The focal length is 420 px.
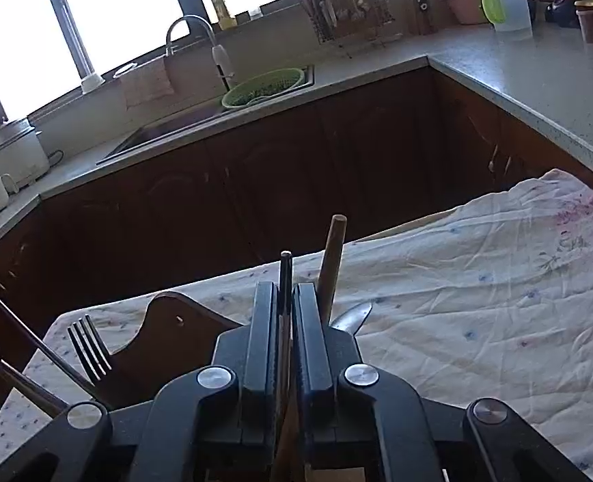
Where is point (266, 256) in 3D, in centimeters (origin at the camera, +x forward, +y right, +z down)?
(143.4, -10.3, 5.2)

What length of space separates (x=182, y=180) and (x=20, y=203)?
2.258ft

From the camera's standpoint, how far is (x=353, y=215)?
1343 millimetres

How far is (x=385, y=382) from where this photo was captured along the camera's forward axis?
3.11 inches

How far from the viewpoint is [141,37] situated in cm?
173.7

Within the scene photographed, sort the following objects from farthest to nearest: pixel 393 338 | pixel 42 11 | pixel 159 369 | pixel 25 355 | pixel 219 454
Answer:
pixel 42 11 → pixel 25 355 → pixel 393 338 → pixel 159 369 → pixel 219 454

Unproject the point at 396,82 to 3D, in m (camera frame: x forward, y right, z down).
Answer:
(1.113, 0.289, -0.443)

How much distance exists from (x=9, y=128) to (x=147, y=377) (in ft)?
5.966

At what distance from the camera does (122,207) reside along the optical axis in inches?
53.54

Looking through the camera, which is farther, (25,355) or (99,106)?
(99,106)

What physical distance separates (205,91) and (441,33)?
3.203ft

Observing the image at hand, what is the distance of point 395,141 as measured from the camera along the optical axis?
120.6 cm

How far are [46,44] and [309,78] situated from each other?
4.890 ft

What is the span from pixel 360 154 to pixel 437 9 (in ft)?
2.248

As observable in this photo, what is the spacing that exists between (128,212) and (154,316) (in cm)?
126.8

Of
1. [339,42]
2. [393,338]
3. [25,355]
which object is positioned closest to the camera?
[393,338]

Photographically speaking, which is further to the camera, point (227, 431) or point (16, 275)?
point (16, 275)

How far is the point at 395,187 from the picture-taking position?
50.69 inches

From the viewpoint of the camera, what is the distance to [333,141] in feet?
3.996

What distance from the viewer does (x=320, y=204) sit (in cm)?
132.7

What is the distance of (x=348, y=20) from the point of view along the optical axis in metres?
1.337

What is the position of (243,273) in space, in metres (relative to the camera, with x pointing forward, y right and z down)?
(0.542, -0.068, 0.042)

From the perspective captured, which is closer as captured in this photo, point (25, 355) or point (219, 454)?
point (219, 454)
